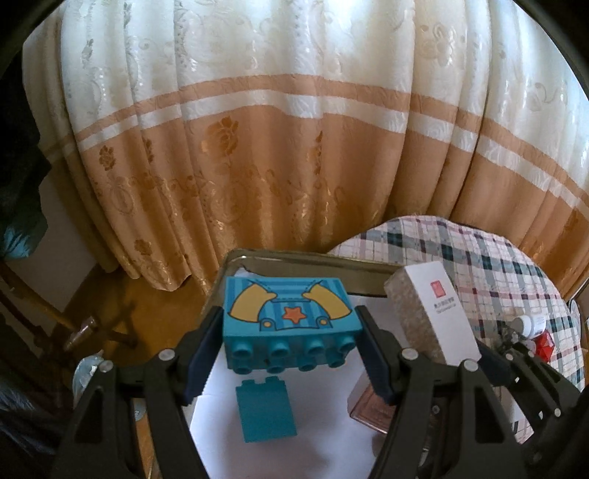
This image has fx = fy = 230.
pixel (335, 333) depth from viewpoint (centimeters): 9.2
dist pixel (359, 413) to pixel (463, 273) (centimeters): 22.5
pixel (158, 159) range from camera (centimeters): 40.7
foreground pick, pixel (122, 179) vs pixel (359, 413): pixel (359, 413)
